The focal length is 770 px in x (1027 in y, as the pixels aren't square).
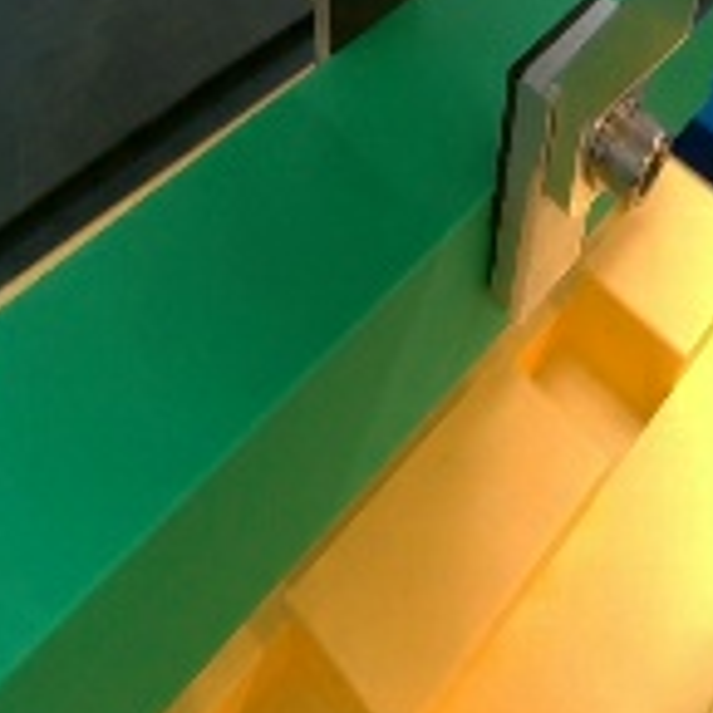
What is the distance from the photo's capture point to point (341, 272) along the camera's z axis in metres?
0.12

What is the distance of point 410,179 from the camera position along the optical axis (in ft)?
0.41

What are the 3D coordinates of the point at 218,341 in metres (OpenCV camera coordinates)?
(-0.019, -0.002, 0.110)

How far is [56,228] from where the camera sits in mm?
286

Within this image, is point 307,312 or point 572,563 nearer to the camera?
point 307,312

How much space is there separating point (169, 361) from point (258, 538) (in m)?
0.03

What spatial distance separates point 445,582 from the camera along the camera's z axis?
162 mm

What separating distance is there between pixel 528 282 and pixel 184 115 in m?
0.22

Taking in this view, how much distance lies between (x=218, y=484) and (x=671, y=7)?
0.07 metres

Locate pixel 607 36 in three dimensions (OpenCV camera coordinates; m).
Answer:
(0.035, -0.033, 0.104)

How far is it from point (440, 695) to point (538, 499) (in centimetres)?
4.1

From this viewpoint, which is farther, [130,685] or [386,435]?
[386,435]

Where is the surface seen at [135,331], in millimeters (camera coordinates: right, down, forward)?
(-31, -3, 110)

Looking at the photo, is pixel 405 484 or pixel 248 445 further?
pixel 405 484

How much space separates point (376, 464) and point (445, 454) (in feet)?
0.13

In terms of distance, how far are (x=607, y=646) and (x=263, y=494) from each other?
0.09 metres

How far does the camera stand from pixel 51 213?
289 millimetres

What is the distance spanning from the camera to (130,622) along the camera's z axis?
0.10m

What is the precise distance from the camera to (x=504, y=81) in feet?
0.45

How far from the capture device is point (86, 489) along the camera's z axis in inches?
3.91

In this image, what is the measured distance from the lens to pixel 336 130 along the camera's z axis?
130 millimetres

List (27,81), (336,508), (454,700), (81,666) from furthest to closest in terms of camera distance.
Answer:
(27,81), (454,700), (336,508), (81,666)

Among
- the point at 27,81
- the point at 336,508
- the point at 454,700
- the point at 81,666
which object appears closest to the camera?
the point at 81,666
